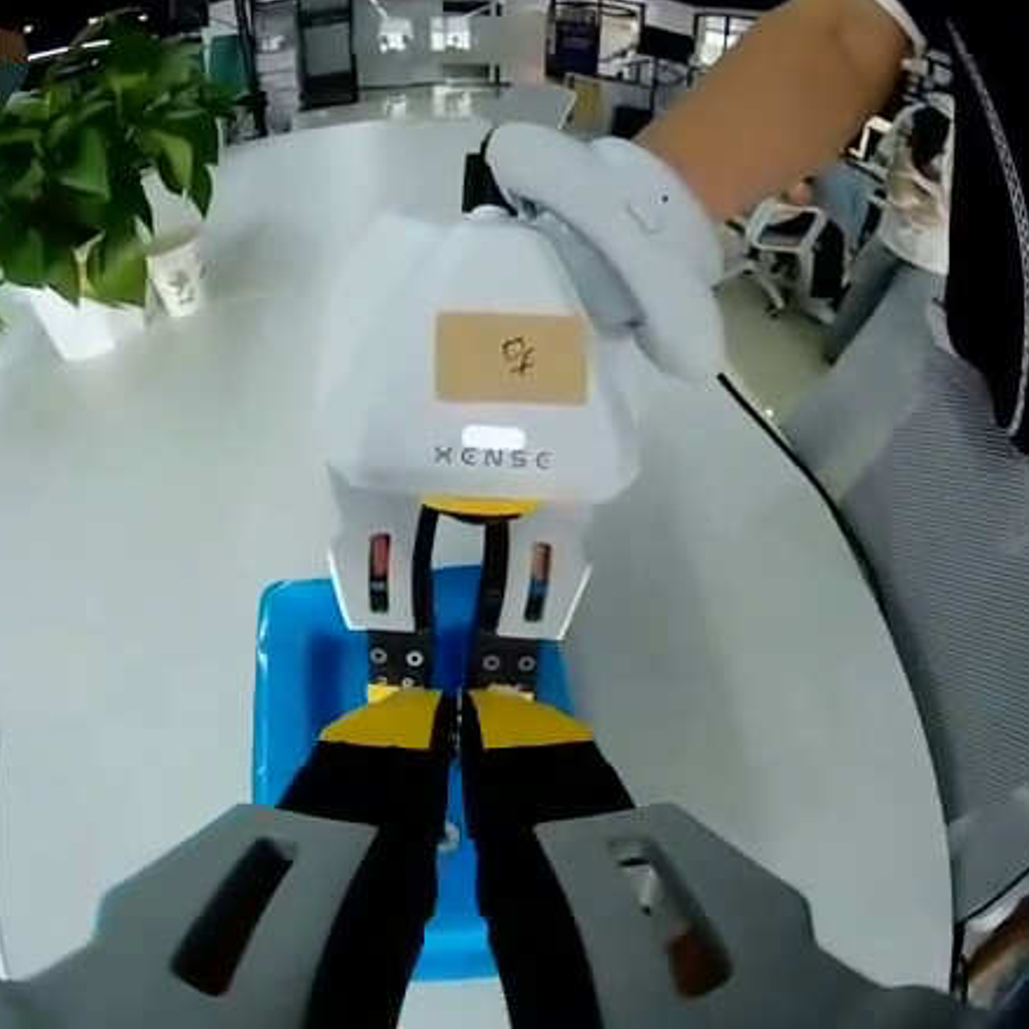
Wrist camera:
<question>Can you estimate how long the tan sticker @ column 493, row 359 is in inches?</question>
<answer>1.0 in</answer>
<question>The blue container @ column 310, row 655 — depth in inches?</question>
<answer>8.8 in</answer>
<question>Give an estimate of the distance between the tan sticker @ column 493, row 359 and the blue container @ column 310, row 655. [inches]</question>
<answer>7.8 in</answer>
